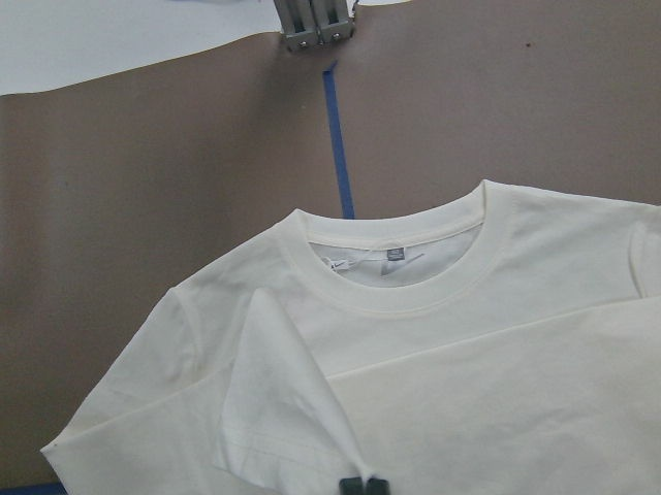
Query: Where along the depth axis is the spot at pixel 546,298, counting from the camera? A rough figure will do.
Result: Approximately 15 inches.
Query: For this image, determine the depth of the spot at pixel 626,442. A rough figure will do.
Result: Approximately 14 inches.
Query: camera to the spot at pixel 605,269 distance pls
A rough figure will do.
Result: Approximately 15 inches.
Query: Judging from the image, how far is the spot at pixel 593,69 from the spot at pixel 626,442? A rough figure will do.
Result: Approximately 12 inches.
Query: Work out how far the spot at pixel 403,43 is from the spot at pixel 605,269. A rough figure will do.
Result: Approximately 11 inches.
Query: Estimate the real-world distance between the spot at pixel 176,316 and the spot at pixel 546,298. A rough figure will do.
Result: Approximately 12 inches.
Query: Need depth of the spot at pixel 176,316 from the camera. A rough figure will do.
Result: Approximately 17 inches.
